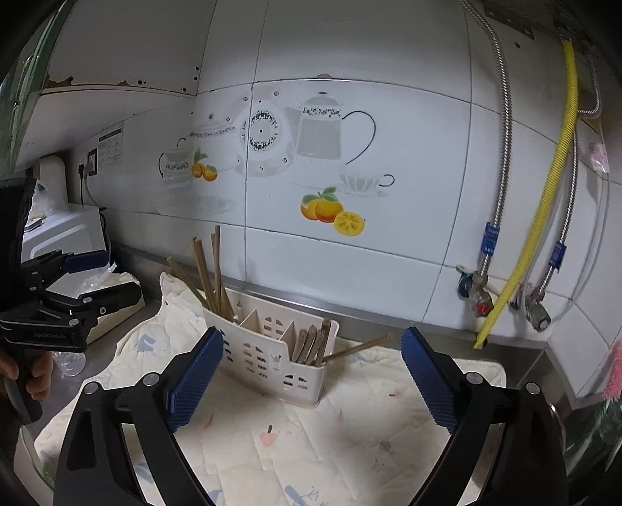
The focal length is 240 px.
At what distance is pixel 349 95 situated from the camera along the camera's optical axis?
26.9 cm

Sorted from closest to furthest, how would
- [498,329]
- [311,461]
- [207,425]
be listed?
[311,461]
[207,425]
[498,329]

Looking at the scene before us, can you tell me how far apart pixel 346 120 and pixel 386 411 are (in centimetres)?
44.8

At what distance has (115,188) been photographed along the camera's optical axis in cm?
47.9

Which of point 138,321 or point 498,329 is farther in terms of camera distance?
point 138,321

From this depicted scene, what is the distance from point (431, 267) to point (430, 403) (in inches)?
11.63

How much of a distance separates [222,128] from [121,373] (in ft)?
1.56

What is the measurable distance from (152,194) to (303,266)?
0.39 m

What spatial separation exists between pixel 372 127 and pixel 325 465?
46.5 centimetres

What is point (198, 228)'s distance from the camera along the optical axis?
435 mm

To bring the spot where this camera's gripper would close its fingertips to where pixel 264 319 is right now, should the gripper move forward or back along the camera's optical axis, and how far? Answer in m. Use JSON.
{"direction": "forward", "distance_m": 0.228}

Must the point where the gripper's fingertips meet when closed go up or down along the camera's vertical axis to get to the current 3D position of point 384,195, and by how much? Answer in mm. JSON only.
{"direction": "up", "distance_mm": 133}

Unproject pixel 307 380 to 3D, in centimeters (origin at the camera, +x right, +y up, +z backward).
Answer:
(-0.4, -15.8, -30.0)

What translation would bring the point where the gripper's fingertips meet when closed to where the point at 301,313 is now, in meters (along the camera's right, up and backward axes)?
(-0.013, -0.032, -0.200)

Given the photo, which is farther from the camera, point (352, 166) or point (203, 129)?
point (203, 129)

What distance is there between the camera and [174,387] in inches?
2.63

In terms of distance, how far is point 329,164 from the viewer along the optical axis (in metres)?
0.32

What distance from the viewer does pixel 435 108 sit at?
24.1 centimetres

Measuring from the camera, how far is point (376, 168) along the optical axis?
11.94 inches

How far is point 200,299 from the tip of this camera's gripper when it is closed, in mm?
229

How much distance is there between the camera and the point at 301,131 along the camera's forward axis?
31.0 cm

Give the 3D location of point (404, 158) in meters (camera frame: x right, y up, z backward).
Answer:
(0.129, 0.145, -0.285)

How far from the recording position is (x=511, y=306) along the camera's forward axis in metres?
0.30

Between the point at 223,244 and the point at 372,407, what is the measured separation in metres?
0.39

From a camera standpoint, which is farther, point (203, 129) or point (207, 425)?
point (203, 129)

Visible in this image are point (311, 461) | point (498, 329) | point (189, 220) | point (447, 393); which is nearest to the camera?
point (447, 393)

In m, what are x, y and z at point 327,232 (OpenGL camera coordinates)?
(0.026, 0.050, -0.362)
